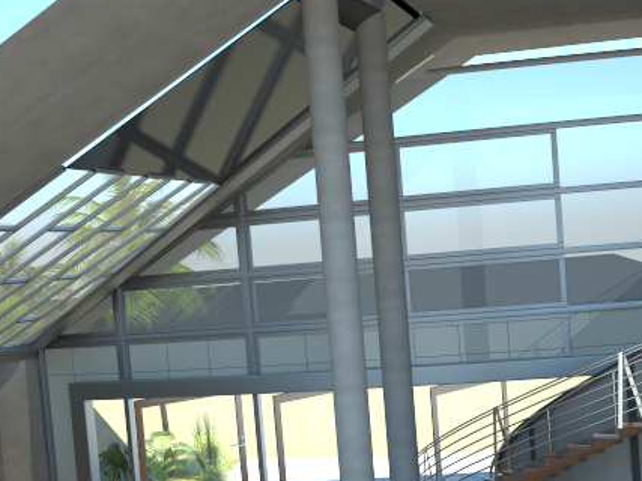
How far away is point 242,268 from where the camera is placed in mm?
21256

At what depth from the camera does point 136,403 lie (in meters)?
21.6

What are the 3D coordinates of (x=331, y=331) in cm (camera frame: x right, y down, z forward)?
(11, 97, 1426)

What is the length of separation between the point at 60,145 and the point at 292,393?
7.69 m

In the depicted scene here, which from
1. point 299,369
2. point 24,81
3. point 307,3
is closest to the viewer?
point 24,81

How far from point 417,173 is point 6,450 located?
8.95 m

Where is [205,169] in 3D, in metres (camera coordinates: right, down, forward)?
(-1.59, -0.97, 18.56)

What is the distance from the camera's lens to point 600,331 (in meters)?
19.8

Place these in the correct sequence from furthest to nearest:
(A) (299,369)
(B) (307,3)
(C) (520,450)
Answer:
(A) (299,369) → (C) (520,450) → (B) (307,3)

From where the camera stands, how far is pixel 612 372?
13.9 meters

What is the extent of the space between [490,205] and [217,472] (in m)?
6.75

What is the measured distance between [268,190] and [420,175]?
8.05 feet

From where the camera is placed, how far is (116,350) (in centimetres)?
2231

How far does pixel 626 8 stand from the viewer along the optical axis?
61.2 ft

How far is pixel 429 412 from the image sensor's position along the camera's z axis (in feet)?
110

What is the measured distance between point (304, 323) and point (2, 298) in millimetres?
4799

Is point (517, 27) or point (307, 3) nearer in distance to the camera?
point (307, 3)

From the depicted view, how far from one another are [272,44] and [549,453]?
5533mm

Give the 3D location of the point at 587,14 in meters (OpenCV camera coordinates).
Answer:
(3.72, -3.15, 18.91)

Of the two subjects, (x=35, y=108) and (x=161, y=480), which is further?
(x=161, y=480)

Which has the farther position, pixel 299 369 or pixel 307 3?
pixel 299 369

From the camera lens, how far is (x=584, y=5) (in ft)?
59.7

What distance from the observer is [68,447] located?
22.8 meters
